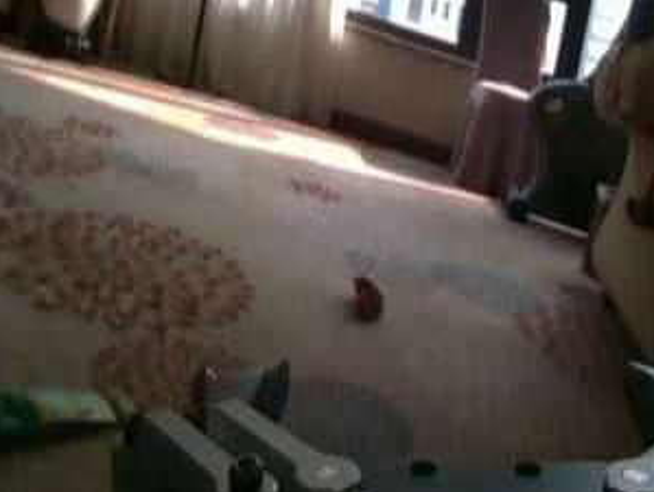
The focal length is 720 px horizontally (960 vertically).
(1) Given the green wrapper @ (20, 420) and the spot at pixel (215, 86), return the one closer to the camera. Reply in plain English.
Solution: Of the green wrapper @ (20, 420) and the spot at pixel (215, 86), the shallower in depth is the green wrapper @ (20, 420).
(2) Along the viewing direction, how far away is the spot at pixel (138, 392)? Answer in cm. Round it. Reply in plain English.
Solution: Seen from the camera, the spot at pixel (138, 392) lies at a depth of 115 centimetres.
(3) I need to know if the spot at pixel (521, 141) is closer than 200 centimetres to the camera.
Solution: no
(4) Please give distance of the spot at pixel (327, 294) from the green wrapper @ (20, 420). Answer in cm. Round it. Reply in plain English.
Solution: The real-world distance between the spot at pixel (327, 294) and the green wrapper @ (20, 420) is approximately 86 centimetres.
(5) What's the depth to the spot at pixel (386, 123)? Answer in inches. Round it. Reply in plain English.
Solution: The estimated depth of the spot at pixel (386, 123) from the camera is 161 inches.
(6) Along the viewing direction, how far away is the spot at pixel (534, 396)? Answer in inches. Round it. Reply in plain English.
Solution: The camera is separated from the spot at pixel (534, 396) by 59 inches.
